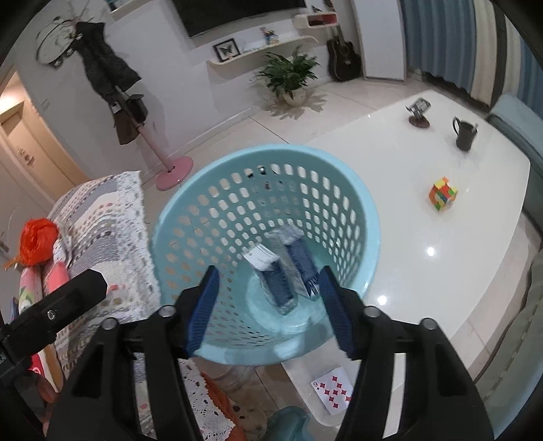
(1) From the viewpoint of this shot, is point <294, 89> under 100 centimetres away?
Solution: No.
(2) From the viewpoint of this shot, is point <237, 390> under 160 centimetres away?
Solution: Yes.
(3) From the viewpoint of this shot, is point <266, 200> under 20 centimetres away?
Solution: No.
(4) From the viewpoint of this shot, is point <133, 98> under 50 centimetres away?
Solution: No.
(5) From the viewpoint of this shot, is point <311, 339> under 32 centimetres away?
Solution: Yes.
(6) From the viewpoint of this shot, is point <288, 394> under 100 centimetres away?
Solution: Yes.
